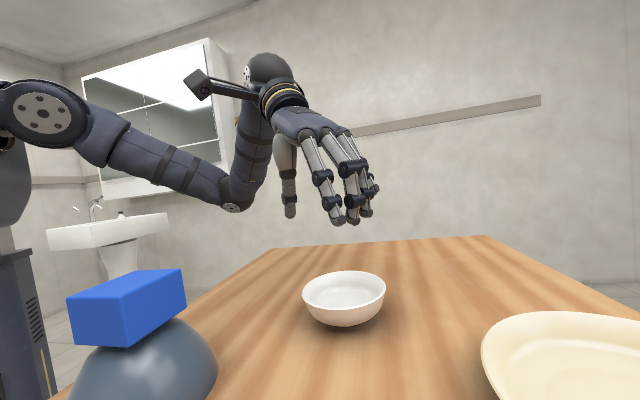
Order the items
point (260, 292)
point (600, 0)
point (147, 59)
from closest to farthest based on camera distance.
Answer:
point (260, 292)
point (600, 0)
point (147, 59)

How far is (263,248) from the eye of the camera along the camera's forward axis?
2.315 metres

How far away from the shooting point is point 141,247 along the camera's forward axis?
2.665 meters

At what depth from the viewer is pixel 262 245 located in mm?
2315

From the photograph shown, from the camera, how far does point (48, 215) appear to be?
244.2cm

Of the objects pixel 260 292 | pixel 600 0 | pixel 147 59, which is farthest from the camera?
pixel 147 59

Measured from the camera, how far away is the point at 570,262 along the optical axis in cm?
174.7

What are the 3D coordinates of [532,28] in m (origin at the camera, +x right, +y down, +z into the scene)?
(1.527, -1.233, 1.670)

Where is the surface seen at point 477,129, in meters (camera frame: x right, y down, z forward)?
(1.223, -0.548, 1.804)

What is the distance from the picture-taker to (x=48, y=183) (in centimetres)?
243.3

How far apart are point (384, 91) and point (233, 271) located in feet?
7.342

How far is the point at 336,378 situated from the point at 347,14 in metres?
2.447

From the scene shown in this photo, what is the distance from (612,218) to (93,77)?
4.585 m

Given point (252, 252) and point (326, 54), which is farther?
point (252, 252)

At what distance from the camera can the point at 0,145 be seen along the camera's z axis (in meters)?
0.390

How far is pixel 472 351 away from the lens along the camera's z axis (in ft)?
0.663

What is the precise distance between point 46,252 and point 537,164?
14.990ft

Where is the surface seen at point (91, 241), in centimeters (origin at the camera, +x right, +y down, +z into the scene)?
(-153.8, 27.9, 156.3)

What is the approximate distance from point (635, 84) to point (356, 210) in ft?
8.604

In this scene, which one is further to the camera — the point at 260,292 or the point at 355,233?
the point at 355,233

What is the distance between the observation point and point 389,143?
195.9 centimetres

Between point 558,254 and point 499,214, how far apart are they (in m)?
0.501

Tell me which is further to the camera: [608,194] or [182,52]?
[182,52]
